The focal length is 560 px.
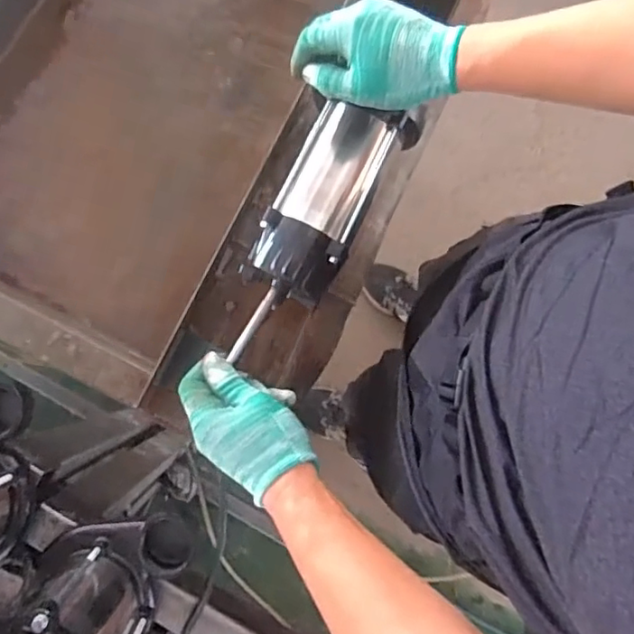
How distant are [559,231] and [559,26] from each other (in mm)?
148

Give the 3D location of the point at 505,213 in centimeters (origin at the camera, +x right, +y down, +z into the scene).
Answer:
(45.9, -27.0, 140.9)

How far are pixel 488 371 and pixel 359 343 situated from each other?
0.960m

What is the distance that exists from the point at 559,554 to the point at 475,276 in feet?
0.694

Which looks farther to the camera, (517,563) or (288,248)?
(288,248)

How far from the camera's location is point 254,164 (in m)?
0.808

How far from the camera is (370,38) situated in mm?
433

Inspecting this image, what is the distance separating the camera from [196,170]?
31.42 inches

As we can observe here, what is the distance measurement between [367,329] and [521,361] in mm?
1004

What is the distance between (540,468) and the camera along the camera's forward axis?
0.337m

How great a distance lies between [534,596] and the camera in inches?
14.77

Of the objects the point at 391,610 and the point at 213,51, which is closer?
the point at 391,610

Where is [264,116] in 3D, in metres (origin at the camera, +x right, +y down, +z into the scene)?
(-0.081, -0.300, 0.786)

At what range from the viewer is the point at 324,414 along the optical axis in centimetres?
130.9

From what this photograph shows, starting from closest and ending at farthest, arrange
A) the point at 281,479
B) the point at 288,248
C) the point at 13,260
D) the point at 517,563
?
1. the point at 517,563
2. the point at 281,479
3. the point at 288,248
4. the point at 13,260

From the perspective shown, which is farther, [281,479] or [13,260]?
[13,260]

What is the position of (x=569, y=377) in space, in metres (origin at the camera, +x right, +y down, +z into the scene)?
(0.134, 0.028, 0.322)

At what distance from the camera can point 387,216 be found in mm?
638

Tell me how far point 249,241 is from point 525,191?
100.3 centimetres

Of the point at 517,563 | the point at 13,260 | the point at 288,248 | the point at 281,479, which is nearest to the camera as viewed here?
the point at 517,563

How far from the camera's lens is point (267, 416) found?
1.525 ft

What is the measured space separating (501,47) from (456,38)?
0.045 metres

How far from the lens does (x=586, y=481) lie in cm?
29.7
